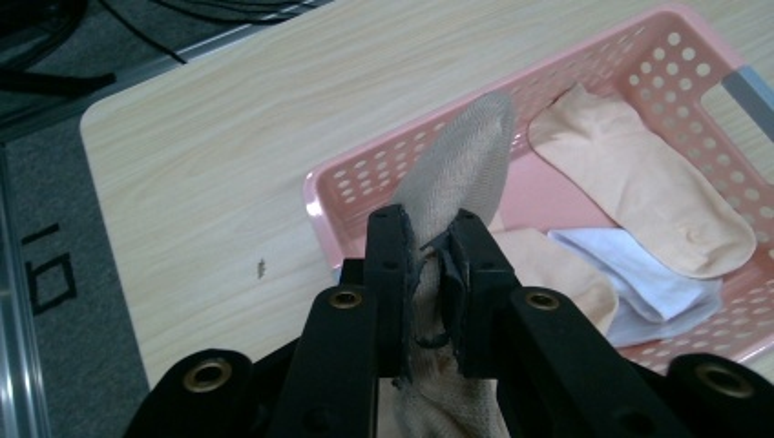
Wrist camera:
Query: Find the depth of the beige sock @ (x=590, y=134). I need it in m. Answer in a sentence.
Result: The beige sock @ (x=590, y=134) appears at a camera distance of 0.330 metres.
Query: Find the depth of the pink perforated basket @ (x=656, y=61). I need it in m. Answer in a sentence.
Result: The pink perforated basket @ (x=656, y=61) appears at a camera distance of 0.303 metres.
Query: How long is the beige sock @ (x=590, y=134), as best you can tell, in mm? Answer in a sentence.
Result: From one end to the other, the beige sock @ (x=590, y=134) is roughly 179 millimetres.
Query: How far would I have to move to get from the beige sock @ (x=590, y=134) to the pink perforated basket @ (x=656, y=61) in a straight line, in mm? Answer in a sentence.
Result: The distance from the beige sock @ (x=590, y=134) to the pink perforated basket @ (x=656, y=61) is 68 millimetres.
